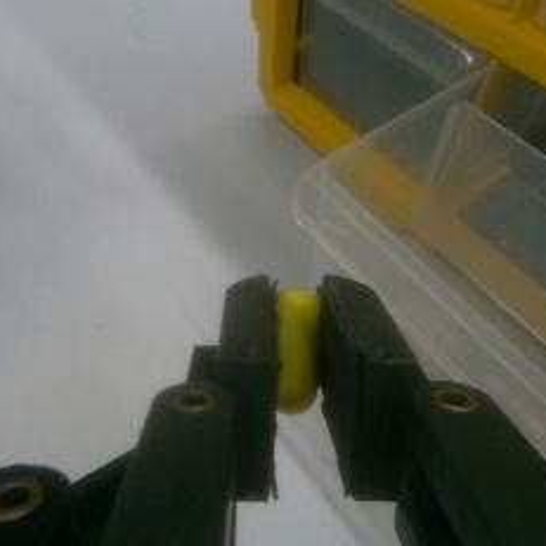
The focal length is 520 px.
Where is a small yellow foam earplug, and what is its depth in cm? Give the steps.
Position in the image: (296, 301)
Endpoints: (299, 291), (299, 412)
Size in pixels = 412 - 291 = 121 px
Physical size ≈ 2.1 cm
Depth = focal length * physical size / size in pixels = 520 * 2.1 / 121 = 9.0 cm
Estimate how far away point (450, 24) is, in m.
0.196
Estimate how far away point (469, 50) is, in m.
0.197
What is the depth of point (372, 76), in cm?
25.8
